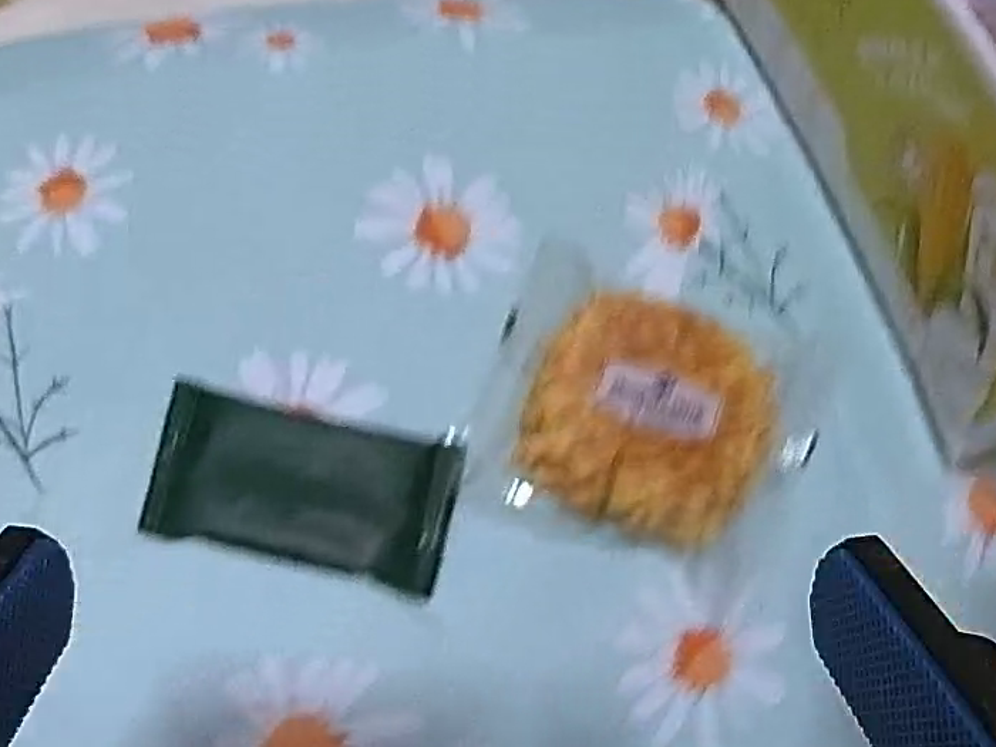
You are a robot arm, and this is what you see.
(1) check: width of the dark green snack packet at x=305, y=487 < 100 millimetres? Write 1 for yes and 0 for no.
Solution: 1
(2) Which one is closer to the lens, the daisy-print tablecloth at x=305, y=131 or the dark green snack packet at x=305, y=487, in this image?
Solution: The dark green snack packet
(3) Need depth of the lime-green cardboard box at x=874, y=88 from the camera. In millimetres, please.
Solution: 324 millimetres
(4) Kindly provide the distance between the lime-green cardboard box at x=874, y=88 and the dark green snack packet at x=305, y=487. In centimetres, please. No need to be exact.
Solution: 27 centimetres
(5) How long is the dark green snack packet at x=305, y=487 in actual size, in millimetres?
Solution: 98 millimetres
